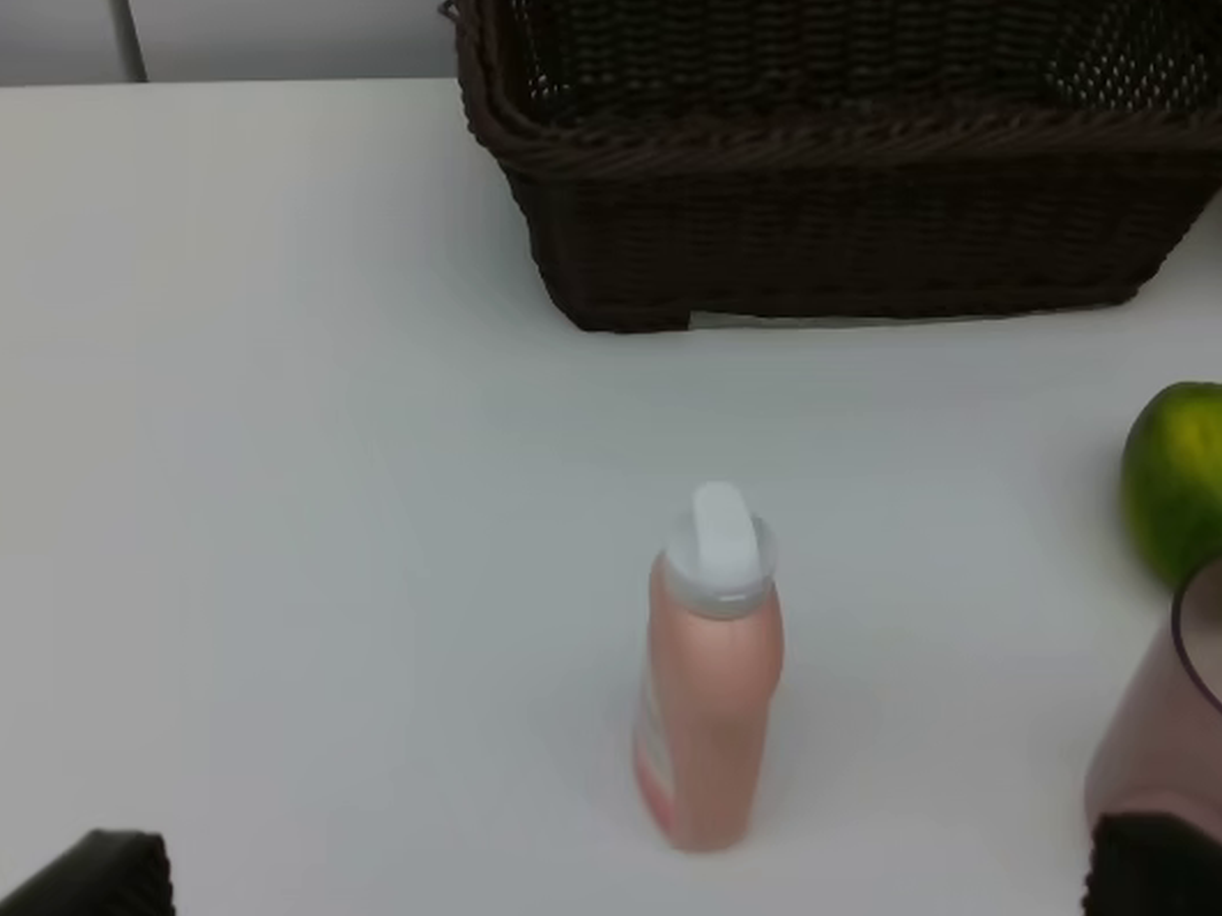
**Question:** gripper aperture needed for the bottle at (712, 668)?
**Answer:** around 3.5cm

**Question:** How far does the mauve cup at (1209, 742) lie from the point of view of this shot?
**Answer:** around 33.4cm

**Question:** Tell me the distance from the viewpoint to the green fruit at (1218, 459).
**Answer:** around 43.6cm

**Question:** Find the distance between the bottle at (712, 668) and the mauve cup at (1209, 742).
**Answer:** around 11.8cm

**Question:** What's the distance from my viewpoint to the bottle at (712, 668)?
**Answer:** around 34.0cm

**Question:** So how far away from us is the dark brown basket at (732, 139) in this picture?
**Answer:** around 45.0cm

